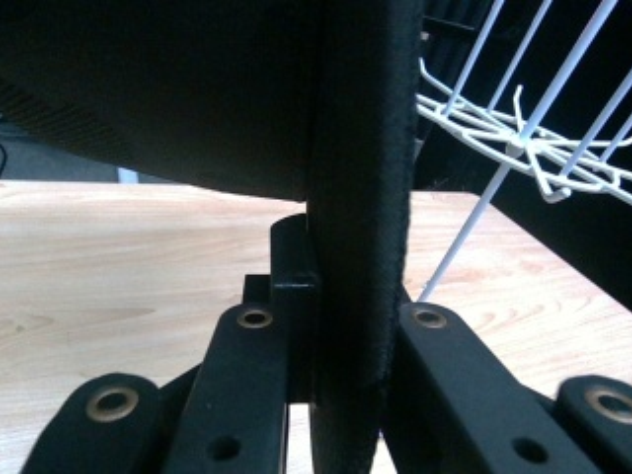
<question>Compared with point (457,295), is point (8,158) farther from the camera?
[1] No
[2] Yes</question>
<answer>2</answer>
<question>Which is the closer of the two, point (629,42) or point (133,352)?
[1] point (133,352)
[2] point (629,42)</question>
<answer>1</answer>
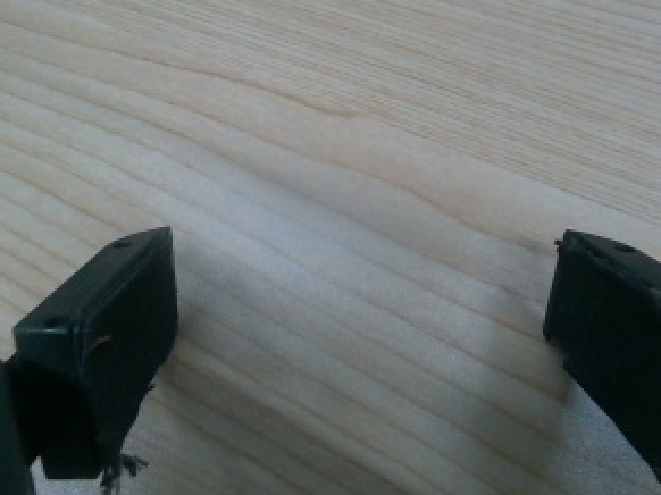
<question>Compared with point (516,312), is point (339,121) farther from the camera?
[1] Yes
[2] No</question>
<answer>1</answer>
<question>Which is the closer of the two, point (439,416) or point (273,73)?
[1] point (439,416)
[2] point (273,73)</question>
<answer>1</answer>
